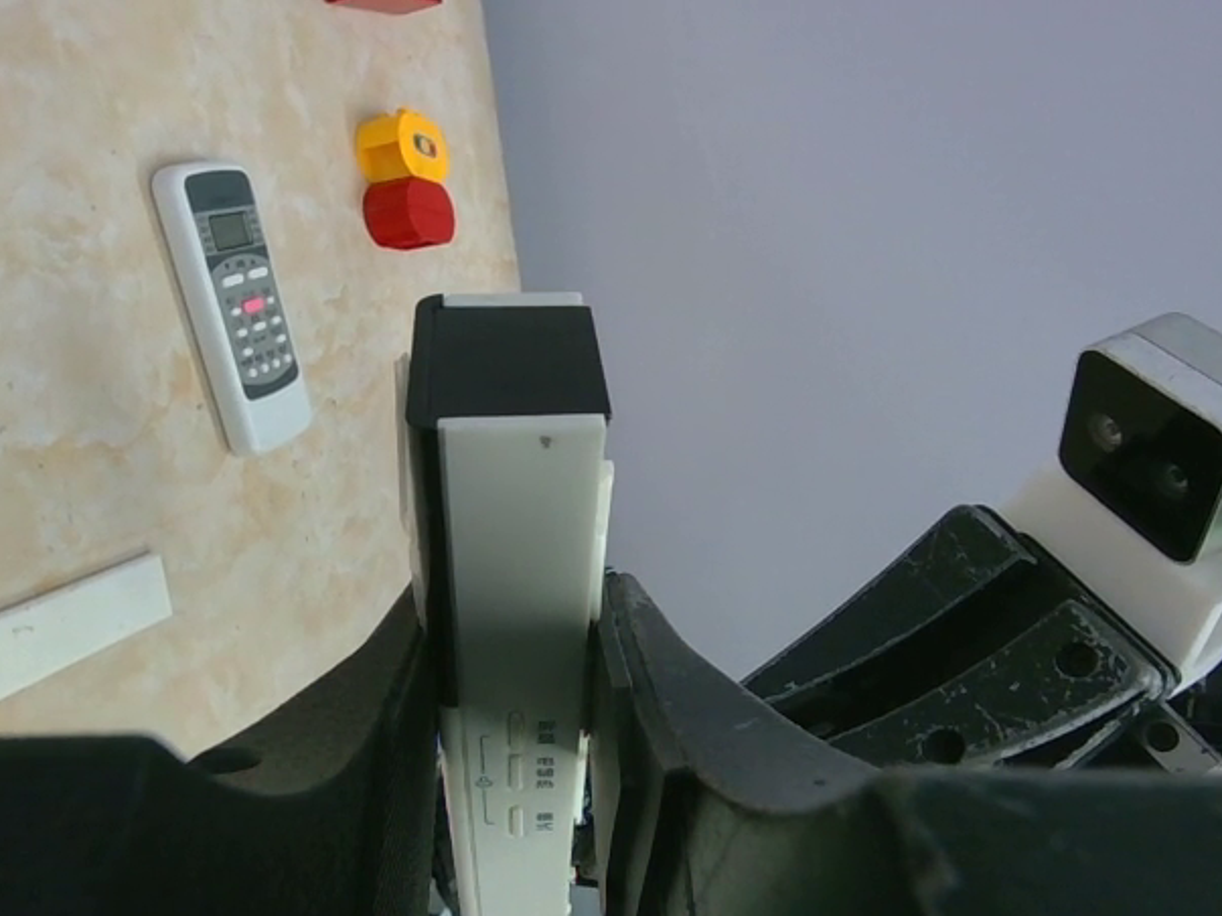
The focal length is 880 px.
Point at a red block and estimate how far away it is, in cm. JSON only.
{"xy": [410, 209], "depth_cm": 53.2}
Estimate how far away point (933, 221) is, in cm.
69.8
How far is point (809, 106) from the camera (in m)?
0.71
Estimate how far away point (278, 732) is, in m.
0.08
